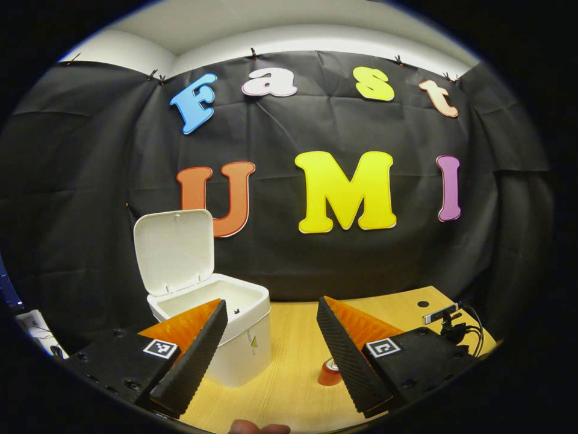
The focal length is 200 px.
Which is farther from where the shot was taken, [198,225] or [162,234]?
[198,225]

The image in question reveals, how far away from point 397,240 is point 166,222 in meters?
0.683

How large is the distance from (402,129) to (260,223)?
0.684m

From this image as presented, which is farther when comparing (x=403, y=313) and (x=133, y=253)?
(x=133, y=253)

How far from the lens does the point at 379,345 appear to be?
6.4cm

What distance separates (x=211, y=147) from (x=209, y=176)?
0.450 ft

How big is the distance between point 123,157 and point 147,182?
21.4 centimetres

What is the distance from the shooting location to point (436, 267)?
0.632 m

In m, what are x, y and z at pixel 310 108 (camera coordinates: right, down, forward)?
(0.090, -0.464, 0.619)

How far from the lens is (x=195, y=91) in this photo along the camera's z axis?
64.1cm

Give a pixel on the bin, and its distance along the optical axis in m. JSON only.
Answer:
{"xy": [238, 337], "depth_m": 0.252}

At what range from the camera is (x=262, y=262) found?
0.656 metres

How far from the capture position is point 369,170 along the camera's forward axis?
0.603m

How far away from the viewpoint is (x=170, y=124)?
65.5 centimetres

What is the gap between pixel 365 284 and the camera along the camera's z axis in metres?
0.660

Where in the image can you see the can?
[328,373]

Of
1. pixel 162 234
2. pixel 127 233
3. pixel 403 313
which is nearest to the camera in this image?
pixel 162 234

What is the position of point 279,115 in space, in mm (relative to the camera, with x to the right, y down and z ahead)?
(-29, -432, 628)

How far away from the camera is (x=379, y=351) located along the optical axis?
58 millimetres
